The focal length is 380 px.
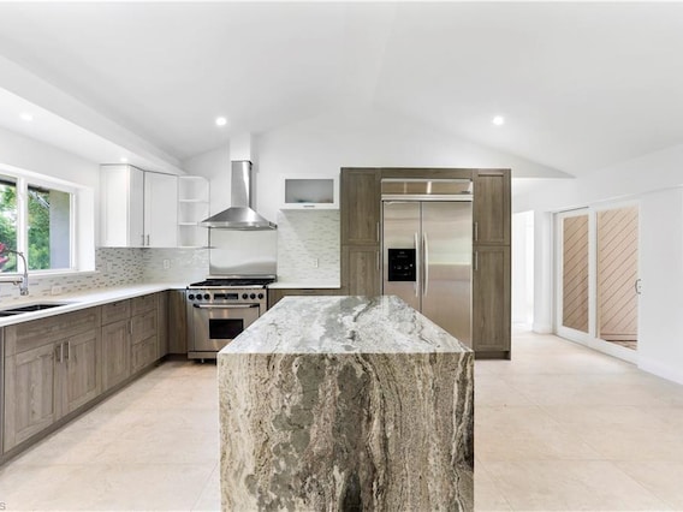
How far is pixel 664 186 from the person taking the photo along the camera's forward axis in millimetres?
3687

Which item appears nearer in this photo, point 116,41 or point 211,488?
point 211,488

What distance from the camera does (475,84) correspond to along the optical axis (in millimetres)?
3500

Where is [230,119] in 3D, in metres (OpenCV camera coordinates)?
(-1.24, -1.53, 4.23)

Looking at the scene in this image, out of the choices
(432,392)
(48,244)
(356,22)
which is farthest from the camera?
(48,244)

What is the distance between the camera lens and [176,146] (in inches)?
176

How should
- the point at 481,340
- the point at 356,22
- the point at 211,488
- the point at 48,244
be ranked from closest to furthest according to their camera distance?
the point at 211,488
the point at 356,22
the point at 48,244
the point at 481,340

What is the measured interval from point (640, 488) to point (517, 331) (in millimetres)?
4186

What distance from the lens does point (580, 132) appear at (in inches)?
149

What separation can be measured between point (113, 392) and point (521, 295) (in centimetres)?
637

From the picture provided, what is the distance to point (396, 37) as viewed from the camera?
314cm

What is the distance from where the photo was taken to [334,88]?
421cm

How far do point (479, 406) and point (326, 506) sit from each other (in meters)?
2.22

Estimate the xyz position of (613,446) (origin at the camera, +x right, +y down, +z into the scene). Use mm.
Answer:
(1763, 1234, 2484)

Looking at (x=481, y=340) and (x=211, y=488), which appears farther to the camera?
(x=481, y=340)

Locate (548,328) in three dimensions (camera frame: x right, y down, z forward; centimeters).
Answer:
(318, 112, 587)

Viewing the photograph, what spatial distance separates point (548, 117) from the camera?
3.68m

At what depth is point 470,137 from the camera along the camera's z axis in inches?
186

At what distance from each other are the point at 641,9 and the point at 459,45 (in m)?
1.14

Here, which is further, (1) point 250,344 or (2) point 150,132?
(2) point 150,132

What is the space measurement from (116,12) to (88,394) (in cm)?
270

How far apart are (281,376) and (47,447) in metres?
2.20

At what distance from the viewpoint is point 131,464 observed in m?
2.25
